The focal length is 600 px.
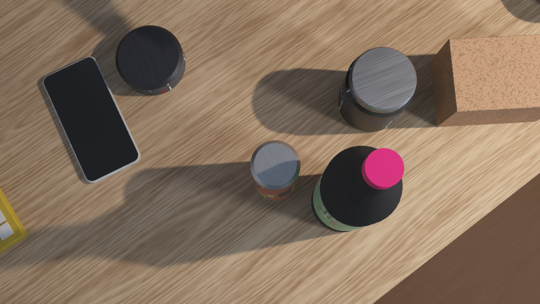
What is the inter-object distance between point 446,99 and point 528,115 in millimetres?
104

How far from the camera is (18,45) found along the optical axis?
31.10 inches

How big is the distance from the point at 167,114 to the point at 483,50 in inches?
15.54

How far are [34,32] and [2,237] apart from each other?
10.66 inches

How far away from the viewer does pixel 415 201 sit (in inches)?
29.56

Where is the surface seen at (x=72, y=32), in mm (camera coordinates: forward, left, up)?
(792, 262, 159)

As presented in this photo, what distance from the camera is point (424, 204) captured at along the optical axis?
2.461ft

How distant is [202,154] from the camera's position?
76.3 cm

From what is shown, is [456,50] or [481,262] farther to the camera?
[481,262]

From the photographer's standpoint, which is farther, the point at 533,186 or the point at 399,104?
the point at 533,186

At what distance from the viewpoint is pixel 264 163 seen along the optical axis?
0.625 meters

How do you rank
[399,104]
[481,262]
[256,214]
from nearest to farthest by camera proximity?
[399,104], [256,214], [481,262]

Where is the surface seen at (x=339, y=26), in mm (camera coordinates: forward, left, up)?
(791, -91, 166)

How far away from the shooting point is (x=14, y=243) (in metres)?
0.740

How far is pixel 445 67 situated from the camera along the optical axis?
2.353 ft

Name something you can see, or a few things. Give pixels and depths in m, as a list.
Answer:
- phone (91,119): 0.764 m
- can (150,60): 0.748 m
- bottle (358,188): 0.510 m
- jar (376,88): 0.664 m

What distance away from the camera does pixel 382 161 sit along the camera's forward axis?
1.494 feet

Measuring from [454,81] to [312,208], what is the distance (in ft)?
0.741
